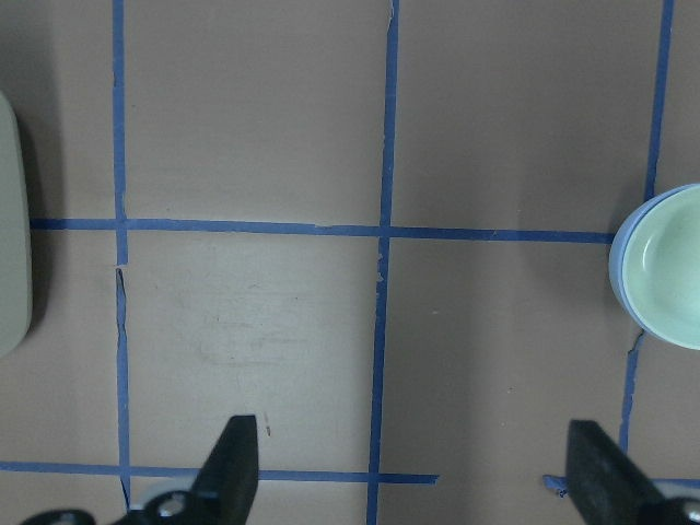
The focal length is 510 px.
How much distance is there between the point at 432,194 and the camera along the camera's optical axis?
0.462 m

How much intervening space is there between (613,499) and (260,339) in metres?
0.390

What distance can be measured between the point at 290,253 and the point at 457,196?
6.37 inches

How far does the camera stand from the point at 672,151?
45.8 cm

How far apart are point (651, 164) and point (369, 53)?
10.79 inches

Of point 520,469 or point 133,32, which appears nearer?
point 133,32

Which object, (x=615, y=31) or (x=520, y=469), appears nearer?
(x=615, y=31)

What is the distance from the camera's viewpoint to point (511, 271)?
0.470 metres

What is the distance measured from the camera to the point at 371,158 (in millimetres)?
458

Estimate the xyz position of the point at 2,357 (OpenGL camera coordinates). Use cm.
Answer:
(-32.4, -8.6, -46.7)

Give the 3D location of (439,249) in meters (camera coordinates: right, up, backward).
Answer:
(0.080, 0.014, -0.468)

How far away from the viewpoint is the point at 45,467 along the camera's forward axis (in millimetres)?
495

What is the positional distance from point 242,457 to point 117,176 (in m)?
0.400

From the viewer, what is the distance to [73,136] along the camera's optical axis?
0.456 m

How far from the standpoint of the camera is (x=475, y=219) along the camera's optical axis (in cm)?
46.5

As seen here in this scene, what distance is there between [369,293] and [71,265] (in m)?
0.277

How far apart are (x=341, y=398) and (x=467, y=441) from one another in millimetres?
129

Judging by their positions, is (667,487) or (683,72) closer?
(683,72)

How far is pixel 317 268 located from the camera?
47.0 cm

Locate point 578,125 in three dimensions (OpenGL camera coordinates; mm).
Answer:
(202, 125, -454)

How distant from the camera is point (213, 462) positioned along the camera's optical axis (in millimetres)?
121
